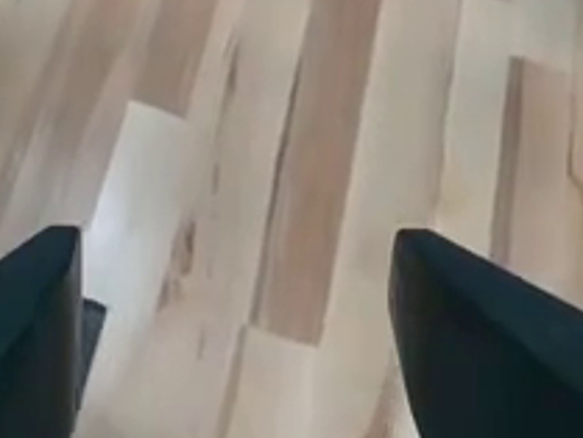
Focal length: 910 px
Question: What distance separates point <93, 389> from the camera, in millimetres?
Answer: about 437 mm

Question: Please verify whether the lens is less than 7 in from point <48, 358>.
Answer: yes

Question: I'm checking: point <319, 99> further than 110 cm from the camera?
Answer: no

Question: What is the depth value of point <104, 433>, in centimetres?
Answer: about 43.3 cm

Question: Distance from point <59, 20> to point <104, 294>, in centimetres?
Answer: about 15.5 cm

